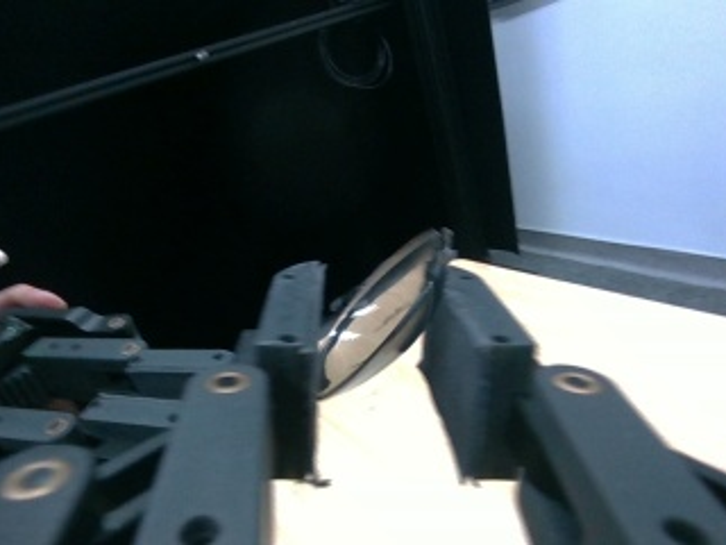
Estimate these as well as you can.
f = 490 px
Question: Estimate depth: the surface at (103, 221).
1: 6.82 m
2: 3.79 m
3: 1.17 m
4: 2.11 m
Answer: 3

Question: Please determine how far apart the surface at (579, 144) and the surface at (638, 330) are.
1: 0.81 m
2: 1.28 m
Answer: 2

Question: Calculate the distance from the surface at (593, 223) to the surface at (103, 221).
1: 1.52 m
2: 2.54 m
Answer: 1

Question: How far back from the lens is the surface at (325, 207)?
1: 9.57 m
2: 1.54 m
3: 5.20 m
4: 2.83 m
Answer: 2

